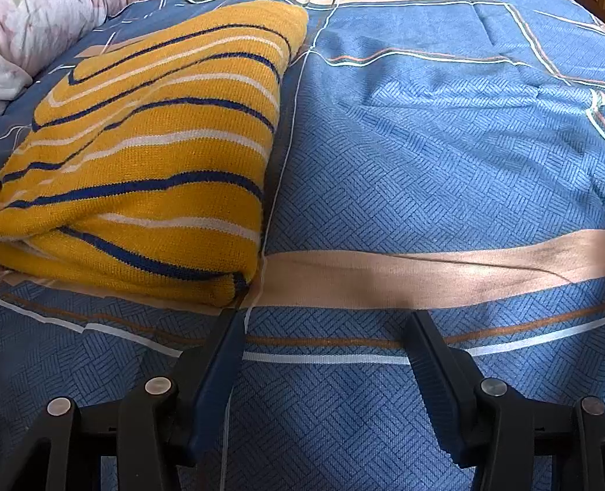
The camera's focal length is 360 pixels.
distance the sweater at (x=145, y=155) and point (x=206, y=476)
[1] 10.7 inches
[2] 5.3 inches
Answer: 2
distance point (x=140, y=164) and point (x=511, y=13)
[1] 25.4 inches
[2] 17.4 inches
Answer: 2
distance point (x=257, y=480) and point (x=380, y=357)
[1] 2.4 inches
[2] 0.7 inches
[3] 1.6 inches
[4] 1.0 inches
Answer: 1
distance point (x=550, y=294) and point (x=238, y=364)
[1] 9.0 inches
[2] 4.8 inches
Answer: 2
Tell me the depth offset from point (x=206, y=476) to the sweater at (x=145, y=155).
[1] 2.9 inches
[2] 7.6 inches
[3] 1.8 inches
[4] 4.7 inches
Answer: 3
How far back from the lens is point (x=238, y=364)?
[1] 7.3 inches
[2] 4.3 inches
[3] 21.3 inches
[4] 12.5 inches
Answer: 2
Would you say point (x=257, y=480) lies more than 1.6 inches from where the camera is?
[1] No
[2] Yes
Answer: 2
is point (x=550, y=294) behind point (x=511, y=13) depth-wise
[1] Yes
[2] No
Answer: 2
